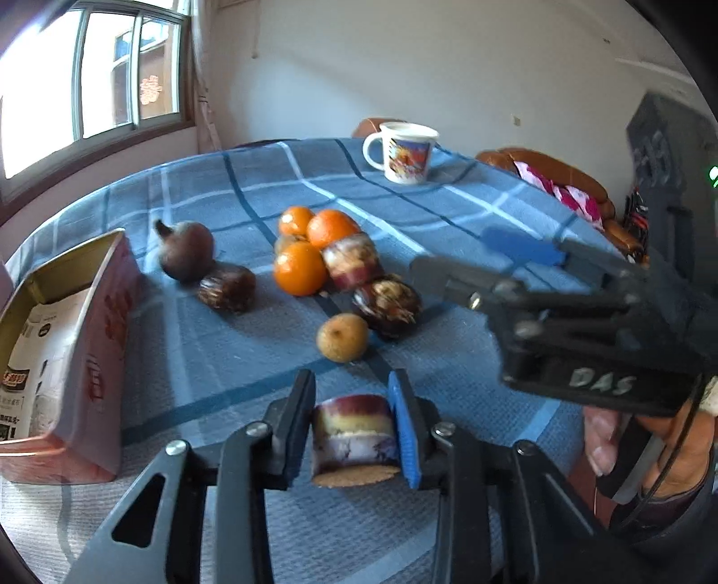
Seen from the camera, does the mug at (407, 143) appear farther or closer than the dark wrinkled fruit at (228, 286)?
farther
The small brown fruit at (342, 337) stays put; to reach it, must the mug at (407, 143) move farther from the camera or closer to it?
closer
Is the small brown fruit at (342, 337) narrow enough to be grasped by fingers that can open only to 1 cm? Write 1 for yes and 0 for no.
0
